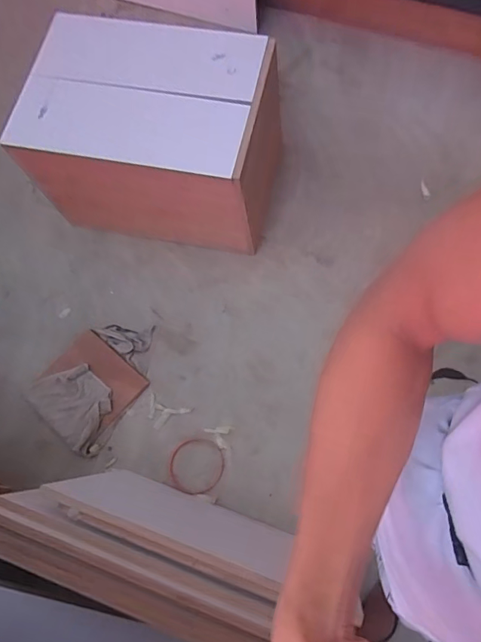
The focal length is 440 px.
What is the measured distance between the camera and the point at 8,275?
65.32 inches

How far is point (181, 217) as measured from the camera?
1.480 m

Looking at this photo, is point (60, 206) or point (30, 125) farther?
point (60, 206)

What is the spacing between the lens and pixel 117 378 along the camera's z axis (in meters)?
1.476

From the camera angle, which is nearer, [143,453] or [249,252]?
[143,453]

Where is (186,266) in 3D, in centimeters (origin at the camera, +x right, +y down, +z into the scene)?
(-17.8, -18.1, 160.6)

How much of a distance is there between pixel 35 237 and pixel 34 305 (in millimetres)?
285

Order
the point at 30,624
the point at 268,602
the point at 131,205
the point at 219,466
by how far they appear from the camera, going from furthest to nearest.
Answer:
the point at 131,205 > the point at 219,466 > the point at 30,624 > the point at 268,602

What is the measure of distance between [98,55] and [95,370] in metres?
0.968

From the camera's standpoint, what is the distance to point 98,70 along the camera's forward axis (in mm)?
1479

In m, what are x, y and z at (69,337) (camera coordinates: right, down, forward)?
(-0.586, 0.067, 1.630)

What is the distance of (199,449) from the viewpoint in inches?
53.30

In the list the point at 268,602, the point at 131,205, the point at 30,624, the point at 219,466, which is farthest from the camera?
the point at 131,205

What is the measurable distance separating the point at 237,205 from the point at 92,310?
0.670 m

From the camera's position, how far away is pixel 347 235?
156.9 cm

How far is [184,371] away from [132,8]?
185.9cm

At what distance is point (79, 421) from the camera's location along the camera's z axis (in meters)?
1.425

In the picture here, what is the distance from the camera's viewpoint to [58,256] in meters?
1.662

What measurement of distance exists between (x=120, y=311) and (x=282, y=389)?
65.2cm

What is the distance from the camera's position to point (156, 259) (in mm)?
1645

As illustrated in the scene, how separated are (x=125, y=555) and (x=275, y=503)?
48.7 cm

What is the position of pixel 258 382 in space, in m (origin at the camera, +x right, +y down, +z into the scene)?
(0.063, 0.204, 1.421)

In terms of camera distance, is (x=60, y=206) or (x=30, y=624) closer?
(x=30, y=624)
